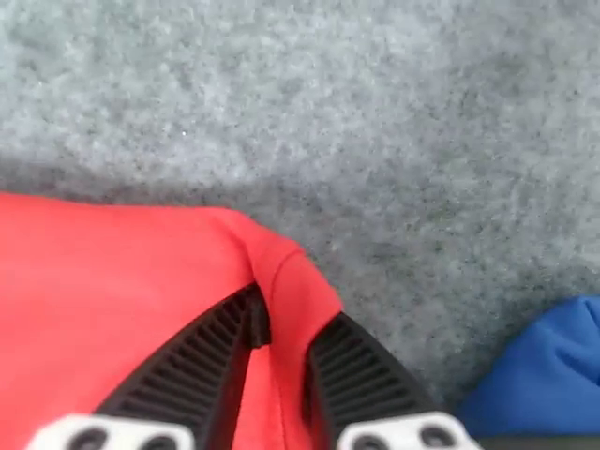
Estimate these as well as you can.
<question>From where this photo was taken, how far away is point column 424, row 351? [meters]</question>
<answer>0.157 m</answer>
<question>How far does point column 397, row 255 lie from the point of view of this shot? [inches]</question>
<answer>5.9 in</answer>
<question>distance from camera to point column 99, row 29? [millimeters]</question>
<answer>129 mm</answer>
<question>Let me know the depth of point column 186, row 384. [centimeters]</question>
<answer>8.8 cm</answer>
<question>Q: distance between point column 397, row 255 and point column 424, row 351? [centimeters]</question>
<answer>3.8 cm</answer>
